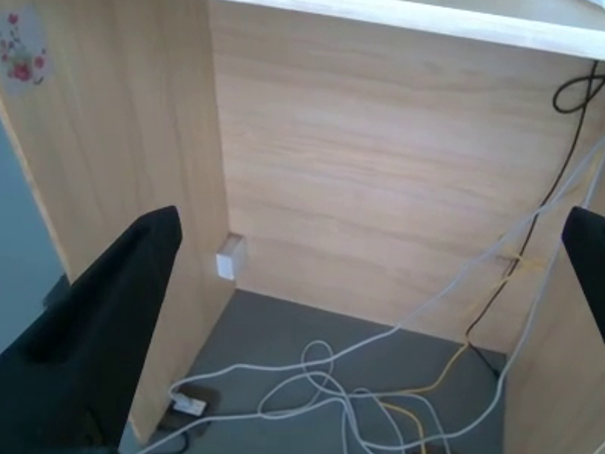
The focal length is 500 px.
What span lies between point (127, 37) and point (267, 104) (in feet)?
1.141

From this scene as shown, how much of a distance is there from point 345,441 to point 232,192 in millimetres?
641

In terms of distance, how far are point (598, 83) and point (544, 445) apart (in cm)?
65.5

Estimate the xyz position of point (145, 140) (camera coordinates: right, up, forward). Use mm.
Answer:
(-257, 141, 859)

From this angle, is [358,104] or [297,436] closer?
[358,104]

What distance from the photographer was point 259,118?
108.4cm

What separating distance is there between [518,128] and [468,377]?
0.643 meters

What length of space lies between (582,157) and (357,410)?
2.445ft

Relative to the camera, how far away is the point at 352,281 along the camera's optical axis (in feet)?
4.267

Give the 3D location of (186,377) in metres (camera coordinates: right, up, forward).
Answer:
(-0.283, -0.374, 1.261)

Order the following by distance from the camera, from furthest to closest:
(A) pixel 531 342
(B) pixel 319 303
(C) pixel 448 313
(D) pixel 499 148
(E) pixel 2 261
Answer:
1. (E) pixel 2 261
2. (B) pixel 319 303
3. (C) pixel 448 313
4. (A) pixel 531 342
5. (D) pixel 499 148

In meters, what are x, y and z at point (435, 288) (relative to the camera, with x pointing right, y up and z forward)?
(0.332, -0.155, 1.228)

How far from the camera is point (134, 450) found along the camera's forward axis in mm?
1152

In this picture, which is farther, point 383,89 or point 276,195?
point 276,195

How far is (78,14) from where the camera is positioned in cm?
65.9

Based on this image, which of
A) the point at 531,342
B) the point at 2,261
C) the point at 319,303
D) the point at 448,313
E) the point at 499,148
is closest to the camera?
the point at 499,148

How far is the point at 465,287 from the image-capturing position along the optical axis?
1179 mm

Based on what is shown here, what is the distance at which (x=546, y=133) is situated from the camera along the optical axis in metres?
0.910

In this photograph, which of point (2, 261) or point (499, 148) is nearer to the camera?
point (499, 148)

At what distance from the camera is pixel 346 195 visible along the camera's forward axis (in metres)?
1.138

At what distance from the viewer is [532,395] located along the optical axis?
1.007 meters

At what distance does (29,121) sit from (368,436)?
3.064 ft

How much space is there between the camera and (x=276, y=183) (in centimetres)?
118.0
